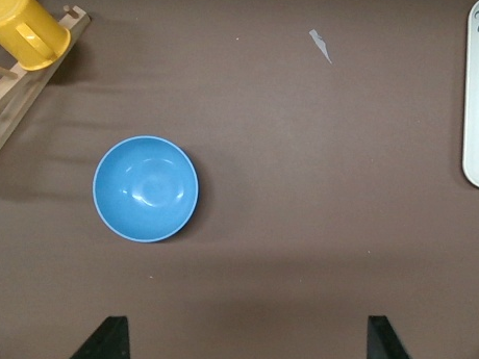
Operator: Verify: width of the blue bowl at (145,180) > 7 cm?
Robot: Yes
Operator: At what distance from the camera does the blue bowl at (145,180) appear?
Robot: 547 mm
